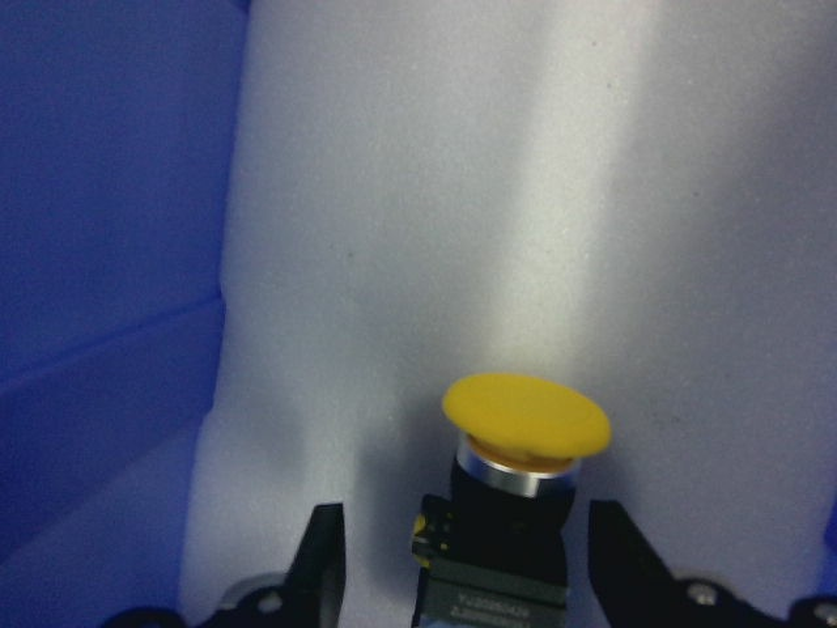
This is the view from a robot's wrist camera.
TCP centering move for the yellow mushroom-capped push-button seen at 527,421 (centimeters; count right and up as positive): 1, 4
the yellow mushroom-capped push-button seen at 527,421 camera range (centimeters): 14
